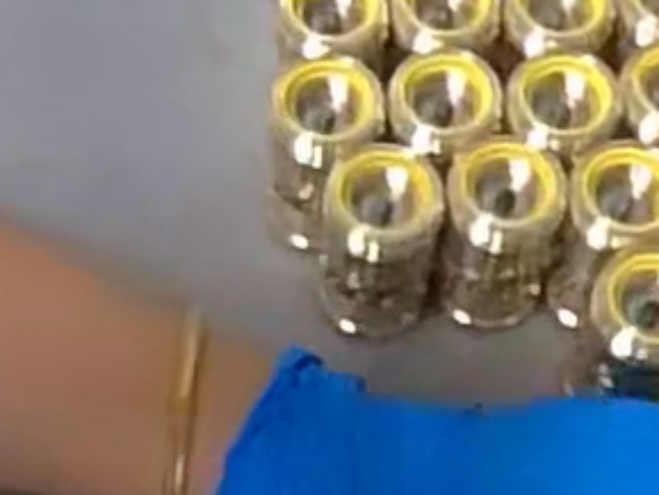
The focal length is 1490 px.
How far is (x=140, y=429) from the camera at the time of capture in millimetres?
355

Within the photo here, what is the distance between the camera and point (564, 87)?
16.19 inches

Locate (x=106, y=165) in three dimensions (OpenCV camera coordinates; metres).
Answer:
(-0.069, -0.025, 0.466)

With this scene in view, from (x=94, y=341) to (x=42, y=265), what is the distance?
0.075 feet

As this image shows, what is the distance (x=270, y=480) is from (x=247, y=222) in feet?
0.38

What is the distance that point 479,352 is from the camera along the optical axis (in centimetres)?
44.5

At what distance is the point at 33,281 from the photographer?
1.168ft

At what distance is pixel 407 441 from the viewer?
360mm

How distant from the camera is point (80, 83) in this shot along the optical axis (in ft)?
1.59

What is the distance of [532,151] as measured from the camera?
0.40 metres

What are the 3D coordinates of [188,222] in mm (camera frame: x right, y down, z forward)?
(-42, -8, 452)

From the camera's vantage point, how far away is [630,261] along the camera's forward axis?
38.3cm

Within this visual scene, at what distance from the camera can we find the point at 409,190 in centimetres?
39.8

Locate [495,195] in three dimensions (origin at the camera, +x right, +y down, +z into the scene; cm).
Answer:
(4.5, -1.4, 40.6)

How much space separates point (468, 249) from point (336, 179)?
1.62 inches

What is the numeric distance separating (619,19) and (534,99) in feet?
0.11

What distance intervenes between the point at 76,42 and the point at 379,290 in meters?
0.15
